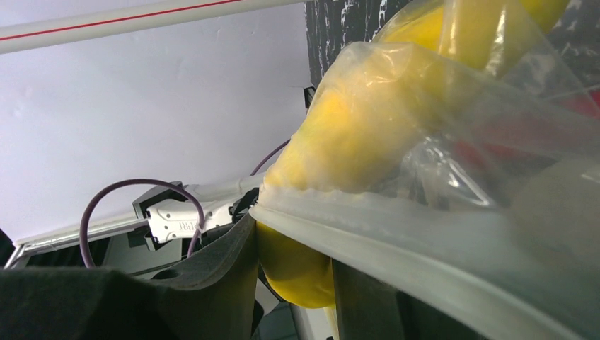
Now determine: point x=250, y=295 or point x=216, y=149, which is farther from the camera?
Answer:
Point x=216, y=149
Measured from the camera, is point x=142, y=203 farther than point x=189, y=172? Write 1 for yes and 0 for no.
Answer:
0
How far apart, point to point, are point x=214, y=154 and point x=216, y=149 in metres?
Answer:
0.019 m
Is the camera more than 0.3 m away from point x=159, y=144? Write 1 for yes and 0 for no.
Answer:
1
Need depth of point x=214, y=154 from the camera. Report lengths in metres.
Answer:
0.902 m
Distance from camera to point x=129, y=129: does it exceed 2 m? Write 1 for yes and 0 for no.
Answer:
0
In the actual world, point x=250, y=295 is how far from point x=129, y=129 in metres?
Answer:
0.824 m
